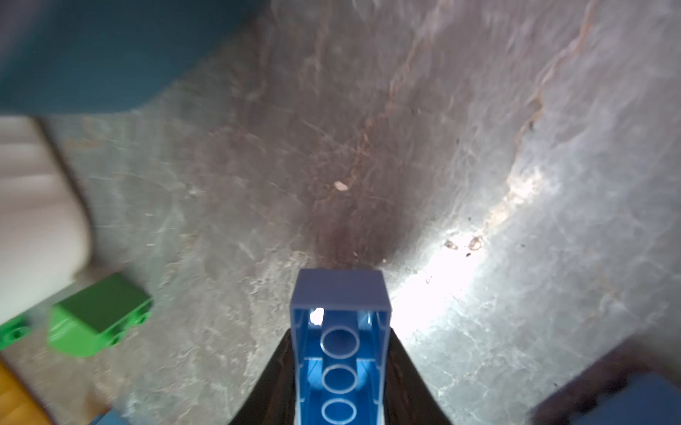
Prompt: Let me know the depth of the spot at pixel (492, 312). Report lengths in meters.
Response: Approximately 0.113m.

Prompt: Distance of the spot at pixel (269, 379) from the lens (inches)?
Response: Its depth is about 2.7in.

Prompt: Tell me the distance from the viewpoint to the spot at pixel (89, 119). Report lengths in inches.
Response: Its depth is about 5.0in.

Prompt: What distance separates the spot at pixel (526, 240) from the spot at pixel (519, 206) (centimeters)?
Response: ~1.5cm

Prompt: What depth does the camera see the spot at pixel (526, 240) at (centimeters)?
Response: Maybe 10.1cm.

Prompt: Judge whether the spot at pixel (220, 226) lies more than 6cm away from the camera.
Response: yes

